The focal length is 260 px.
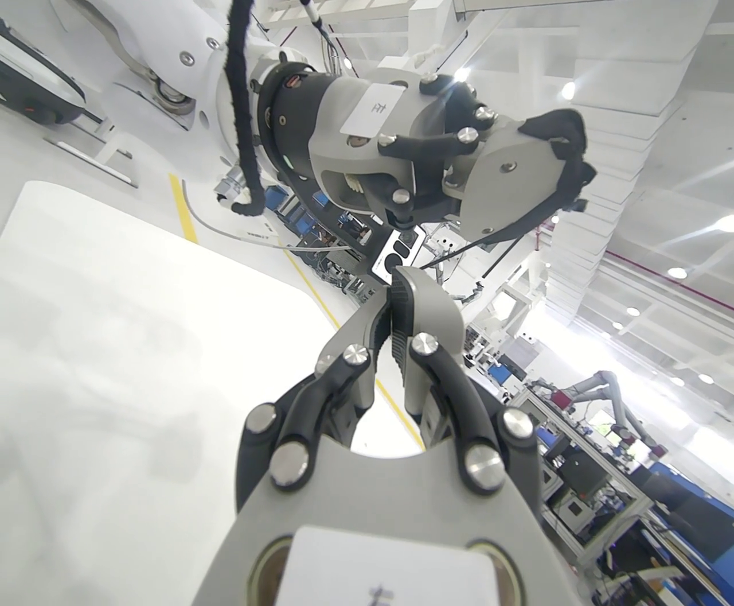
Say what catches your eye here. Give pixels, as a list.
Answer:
- thin black zip tie [459, 251]

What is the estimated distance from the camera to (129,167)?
2.29 meters

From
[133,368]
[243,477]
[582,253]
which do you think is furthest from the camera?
[582,253]

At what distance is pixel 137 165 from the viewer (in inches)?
96.74

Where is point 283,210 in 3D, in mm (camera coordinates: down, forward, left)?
(-1362, 4782, 1981)

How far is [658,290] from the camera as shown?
204.43 inches

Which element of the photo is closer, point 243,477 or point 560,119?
point 243,477

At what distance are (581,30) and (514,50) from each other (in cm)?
103.8

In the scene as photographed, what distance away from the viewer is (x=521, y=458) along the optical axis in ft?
0.20

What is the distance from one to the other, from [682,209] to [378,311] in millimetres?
6137

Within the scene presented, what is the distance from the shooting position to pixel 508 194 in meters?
0.11

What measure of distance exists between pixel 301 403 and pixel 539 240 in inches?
296.02

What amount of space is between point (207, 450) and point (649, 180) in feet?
19.73

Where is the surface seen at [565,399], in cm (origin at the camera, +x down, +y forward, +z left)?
(133.0, 292.3, -201.6)

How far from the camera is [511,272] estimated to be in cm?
673.4

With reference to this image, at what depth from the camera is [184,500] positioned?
0.22m

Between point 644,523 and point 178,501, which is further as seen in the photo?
point 644,523

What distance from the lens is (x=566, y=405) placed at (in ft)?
9.54
